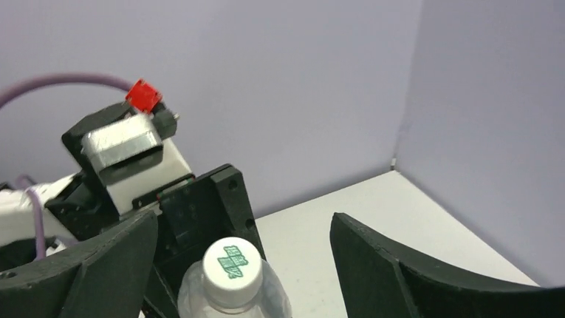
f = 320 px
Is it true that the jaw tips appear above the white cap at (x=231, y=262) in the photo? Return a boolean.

true

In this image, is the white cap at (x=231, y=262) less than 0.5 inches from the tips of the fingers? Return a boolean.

false

